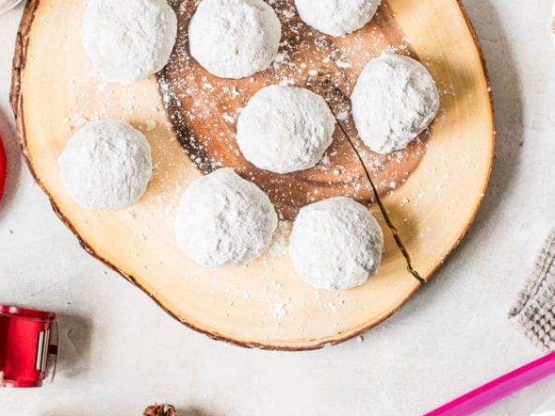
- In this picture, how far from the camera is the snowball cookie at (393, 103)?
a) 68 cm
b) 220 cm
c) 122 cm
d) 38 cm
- a)
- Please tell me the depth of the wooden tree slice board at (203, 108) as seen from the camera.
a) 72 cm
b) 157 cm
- a)
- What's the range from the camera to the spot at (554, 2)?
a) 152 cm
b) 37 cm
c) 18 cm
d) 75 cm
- d)
